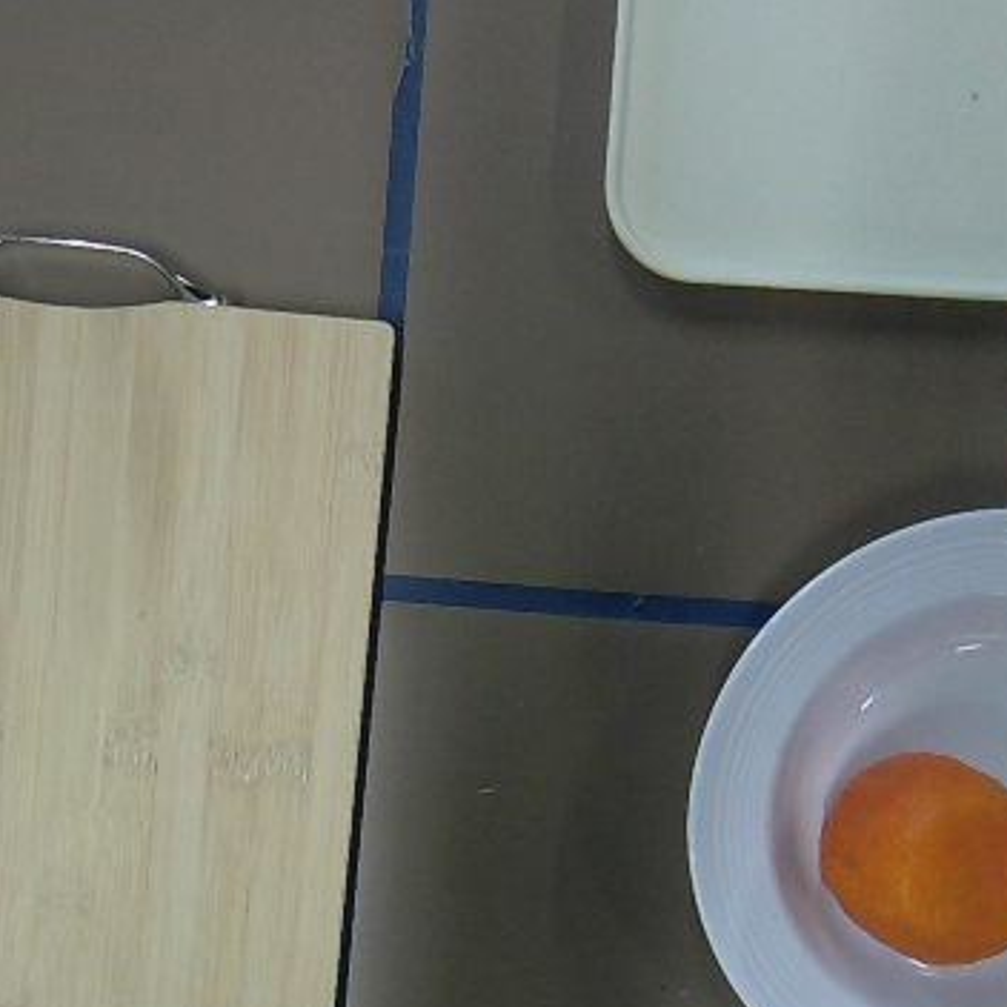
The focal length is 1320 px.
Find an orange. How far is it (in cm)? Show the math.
Location: (939, 862)
Edge pixels: (885, 943), (985, 777)
Span in the image = sqrt((985 - 885)**2 + (943 - 777)**2) = 194 px
Actual span ~ 6.8 cm
Depth = focal length * actual span / span in the image = 1320 * 6.8 / 194 = 46.3 cm
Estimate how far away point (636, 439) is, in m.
0.49
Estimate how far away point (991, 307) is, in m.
0.49
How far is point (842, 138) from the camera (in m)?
0.48
